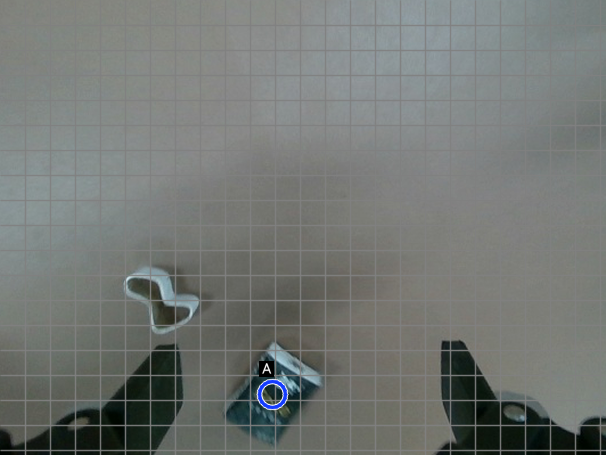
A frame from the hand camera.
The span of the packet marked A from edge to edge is 55 mm.
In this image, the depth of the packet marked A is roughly 379 mm.
